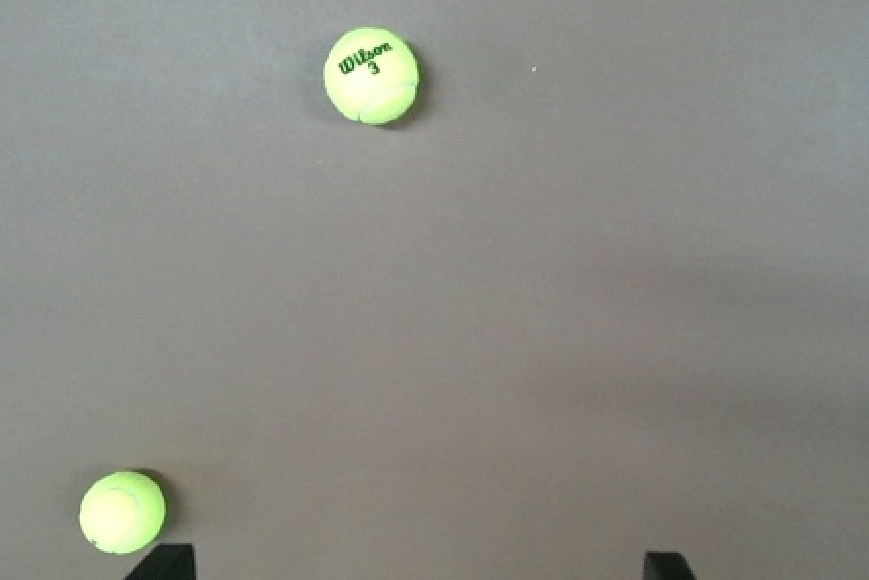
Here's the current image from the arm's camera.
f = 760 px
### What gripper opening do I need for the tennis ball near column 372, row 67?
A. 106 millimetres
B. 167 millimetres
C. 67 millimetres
C

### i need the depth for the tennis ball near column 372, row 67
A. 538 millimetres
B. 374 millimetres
A

